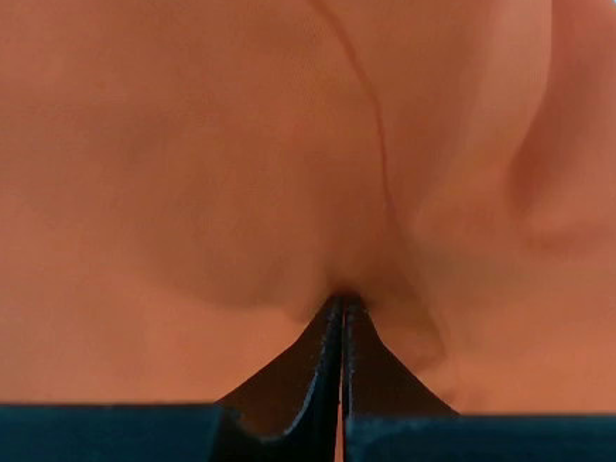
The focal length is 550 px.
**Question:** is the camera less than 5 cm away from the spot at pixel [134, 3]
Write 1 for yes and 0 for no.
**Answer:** 0

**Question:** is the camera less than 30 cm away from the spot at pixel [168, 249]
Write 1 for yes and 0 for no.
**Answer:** 1

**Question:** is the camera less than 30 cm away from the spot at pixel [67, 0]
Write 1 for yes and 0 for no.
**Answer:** 1

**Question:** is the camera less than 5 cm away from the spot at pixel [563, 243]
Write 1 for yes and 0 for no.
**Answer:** 0

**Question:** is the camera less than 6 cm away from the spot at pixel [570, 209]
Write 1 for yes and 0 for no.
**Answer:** 0

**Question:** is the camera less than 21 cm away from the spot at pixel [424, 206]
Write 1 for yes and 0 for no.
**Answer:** 1

